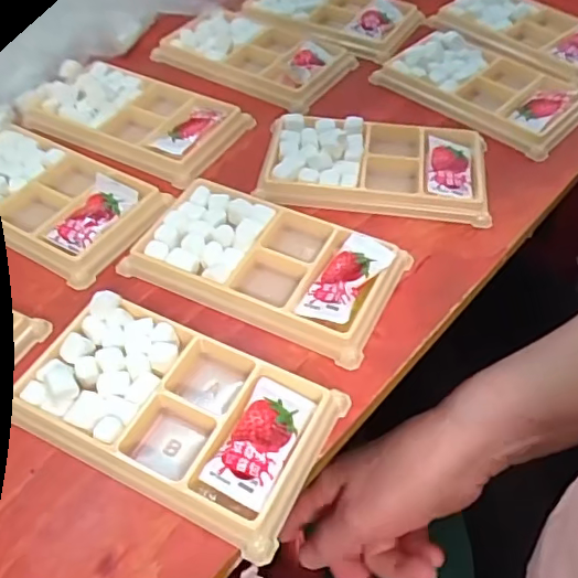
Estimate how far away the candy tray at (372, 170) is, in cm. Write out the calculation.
Endpoints: (265, 155), (487, 182)
True size ≈ 13.7 cm
Size in the image = sqrt((487 - 265)^2 + (182 - 155)^2) = 224 px
Focal length ≈ 610 px
Depth = focal length * true size / size in the image = 610 * 13.7 / 224 = 37.3 cm
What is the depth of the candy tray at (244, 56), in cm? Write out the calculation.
Endpoints: (151, 52), (357, 64)
True size ≈ 15.6 cm
Size in the image = sqrt((357 - 151)^2 + (64 - 52)^2) = 206 px
Depth = focal length * true size / size in the image = 610 * 15.6 / 206 = 46.2 cm
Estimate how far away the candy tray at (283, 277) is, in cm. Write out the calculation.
Endpoints: (157, 219), (381, 313)
True size ≈ 12.9 cm
Size in the image = sqrt((381 - 157)^2 + (313 - 219)^2) = 243 px
Depth = focal length * true size / size in the image = 610 * 12.9 / 243 = 32.4 cm
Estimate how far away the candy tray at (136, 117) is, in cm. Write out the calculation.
Endpoints: (25, 95), (218, 159)
True size ≈ 13.7 cm
Size in the image = sqrt((218 - 25)^2 + (159 - 95)^2) = 203 px
Depth = focal length * true size / size in the image = 610 * 13.7 / 203 = 41.2 cm
